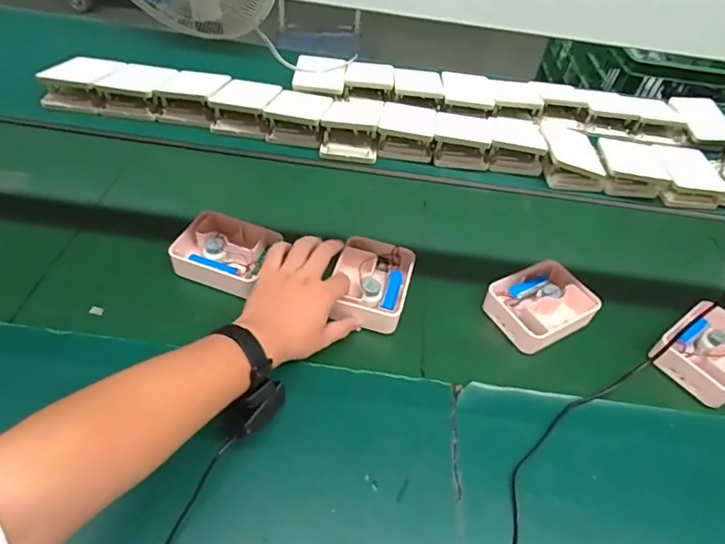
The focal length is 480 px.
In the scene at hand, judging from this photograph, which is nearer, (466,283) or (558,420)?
(558,420)

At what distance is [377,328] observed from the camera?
2.045ft

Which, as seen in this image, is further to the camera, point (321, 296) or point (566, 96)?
point (566, 96)

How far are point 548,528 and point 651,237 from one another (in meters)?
0.49

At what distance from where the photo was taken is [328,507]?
18.65 inches

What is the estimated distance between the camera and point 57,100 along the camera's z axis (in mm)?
877

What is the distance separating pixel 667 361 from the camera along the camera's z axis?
2.050 feet

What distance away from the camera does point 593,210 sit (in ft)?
2.59

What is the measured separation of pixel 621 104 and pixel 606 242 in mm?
429

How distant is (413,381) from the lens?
569mm

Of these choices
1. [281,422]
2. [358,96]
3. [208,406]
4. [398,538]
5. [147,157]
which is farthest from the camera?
[358,96]

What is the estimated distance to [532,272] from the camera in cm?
67.7

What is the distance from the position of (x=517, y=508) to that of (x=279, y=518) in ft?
0.77

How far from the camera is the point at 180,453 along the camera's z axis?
467 mm

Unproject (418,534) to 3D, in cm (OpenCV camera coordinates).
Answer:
(5.4, 25.1, 46.2)

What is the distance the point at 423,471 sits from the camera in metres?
0.50

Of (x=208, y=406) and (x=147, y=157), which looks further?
(x=147, y=157)

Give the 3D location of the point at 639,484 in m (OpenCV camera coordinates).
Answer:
(0.295, 0.227, 0.514)

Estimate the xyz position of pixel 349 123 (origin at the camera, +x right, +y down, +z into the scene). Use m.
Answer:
(-0.022, -0.258, 0.839)

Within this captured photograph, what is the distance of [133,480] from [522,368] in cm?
45.1

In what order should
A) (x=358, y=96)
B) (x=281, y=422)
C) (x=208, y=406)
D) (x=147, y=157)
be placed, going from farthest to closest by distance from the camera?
(x=358, y=96) → (x=147, y=157) → (x=281, y=422) → (x=208, y=406)

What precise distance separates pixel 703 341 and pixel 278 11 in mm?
2596

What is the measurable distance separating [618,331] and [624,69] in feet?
2.76
